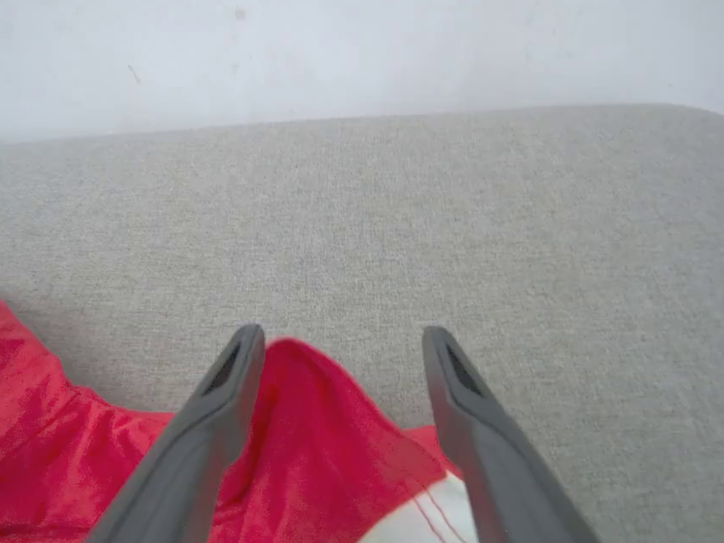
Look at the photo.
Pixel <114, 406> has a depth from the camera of sixteen centimetres.
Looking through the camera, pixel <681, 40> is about forty-two centimetres away.
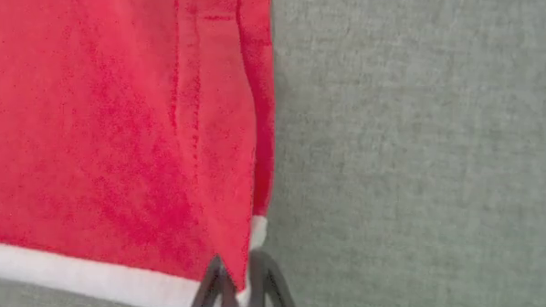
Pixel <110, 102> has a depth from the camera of fourteen centimetres.
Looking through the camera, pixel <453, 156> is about twelve centimetres away.
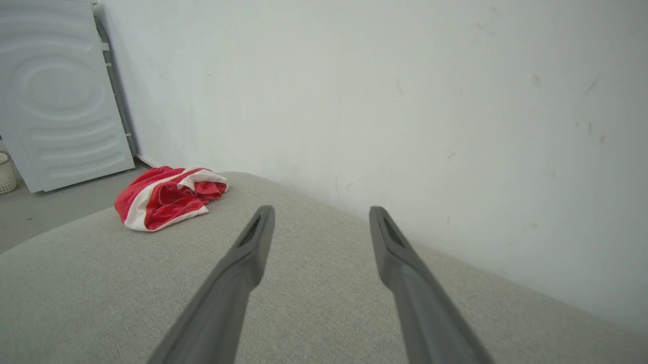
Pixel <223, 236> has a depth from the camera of thirty-seven centimetres.
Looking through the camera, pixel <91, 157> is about one hundred twenty-nine centimetres away.
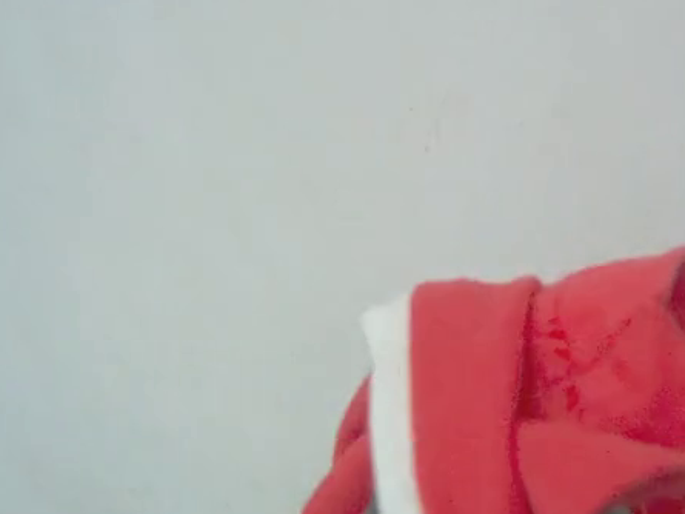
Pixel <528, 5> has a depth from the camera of thirty-five centimetres.
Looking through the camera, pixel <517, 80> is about thirty-seven centimetres away.
